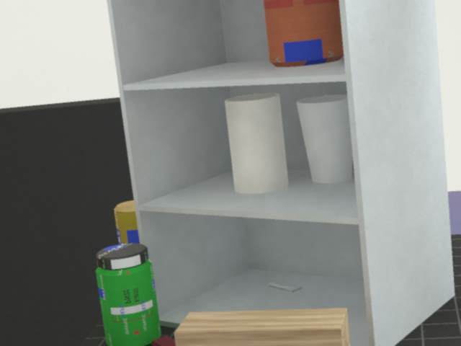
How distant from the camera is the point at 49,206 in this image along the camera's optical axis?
9.342 feet

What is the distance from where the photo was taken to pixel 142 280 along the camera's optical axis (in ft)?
3.383

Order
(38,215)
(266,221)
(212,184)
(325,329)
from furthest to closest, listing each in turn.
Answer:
(38,215) → (266,221) → (212,184) → (325,329)

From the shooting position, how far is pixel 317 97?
44.48 inches

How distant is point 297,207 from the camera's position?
993 mm

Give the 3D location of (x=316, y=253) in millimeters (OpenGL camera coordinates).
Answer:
(116, -108, -1212)

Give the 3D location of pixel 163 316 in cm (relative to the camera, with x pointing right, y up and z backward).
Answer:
(-8.3, -17.9, -113.0)

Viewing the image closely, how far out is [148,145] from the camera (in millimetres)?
1105

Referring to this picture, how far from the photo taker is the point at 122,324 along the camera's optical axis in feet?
3.387

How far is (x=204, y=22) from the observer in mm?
1189

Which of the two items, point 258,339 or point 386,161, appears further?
point 386,161

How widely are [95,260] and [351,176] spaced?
186.4cm

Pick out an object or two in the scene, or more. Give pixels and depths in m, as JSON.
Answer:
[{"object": "cup", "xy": [327, 137], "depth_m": 1.077}, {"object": "mug", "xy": [256, 143], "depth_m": 1.071}]

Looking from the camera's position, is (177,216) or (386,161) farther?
(177,216)

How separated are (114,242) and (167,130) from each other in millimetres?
1745

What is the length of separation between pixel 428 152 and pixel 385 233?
0.136m

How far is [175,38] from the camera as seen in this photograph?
1.142 m

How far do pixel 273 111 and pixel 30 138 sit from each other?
1.863 m
